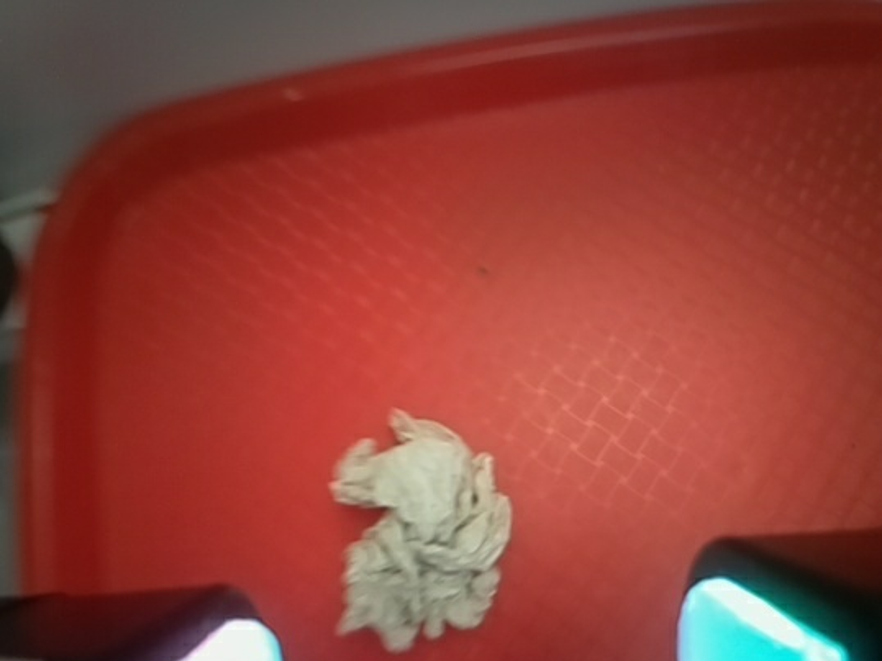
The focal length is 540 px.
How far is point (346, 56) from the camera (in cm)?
17.6
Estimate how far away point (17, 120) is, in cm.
17.1
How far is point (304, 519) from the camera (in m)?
0.159
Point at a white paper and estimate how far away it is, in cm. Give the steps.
Pixel: (423, 527)
Endpoints: (416, 419), (429, 638)
Apparent size = sqrt((429 - 416)^2 + (638 - 419)^2) = 219 px
Actual size ≈ 5.9 cm
Depth = focal length * actual size / apparent size = 540 * 5.9 / 219 = 14.5 cm
